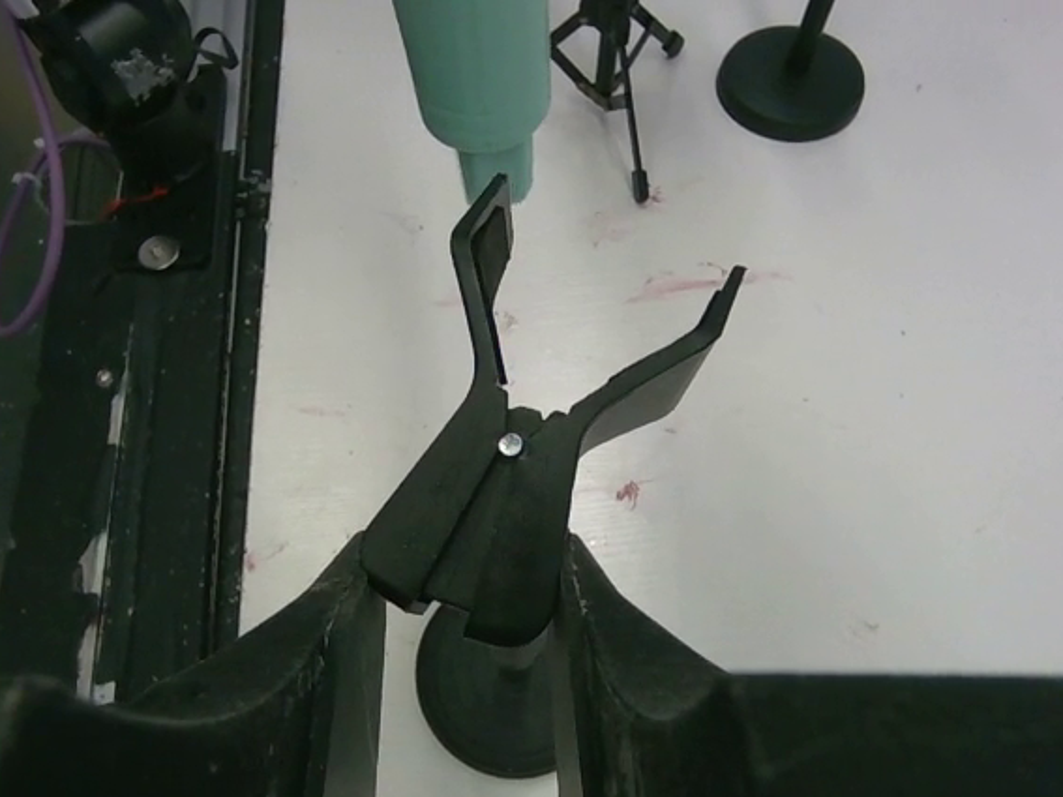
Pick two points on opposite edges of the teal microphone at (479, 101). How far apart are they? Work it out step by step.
Real size ~ 2.9 cm
Edge pixels: (419, 101), (548, 101)
Apparent size = 548 - 419 = 129 px
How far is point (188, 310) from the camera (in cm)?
51.1
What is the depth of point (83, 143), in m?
0.573
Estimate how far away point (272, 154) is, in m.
0.567
